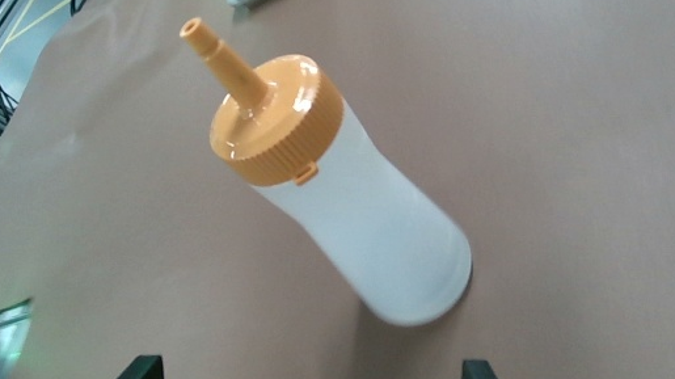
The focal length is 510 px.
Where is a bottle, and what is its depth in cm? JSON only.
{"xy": [285, 129], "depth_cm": 18.0}
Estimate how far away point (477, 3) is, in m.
0.415
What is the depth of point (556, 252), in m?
0.270
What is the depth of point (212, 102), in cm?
53.9
